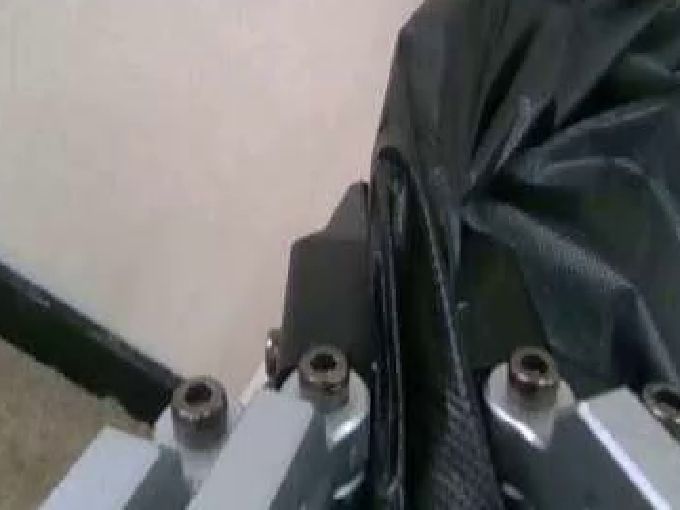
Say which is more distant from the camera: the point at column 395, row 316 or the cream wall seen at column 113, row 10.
The cream wall seen at column 113, row 10 is farther.
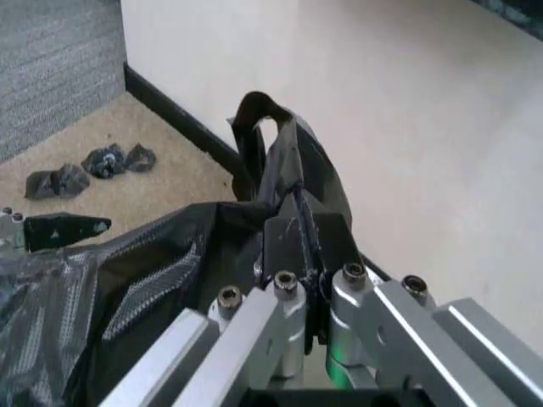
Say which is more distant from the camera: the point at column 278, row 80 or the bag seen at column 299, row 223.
The point at column 278, row 80 is farther.
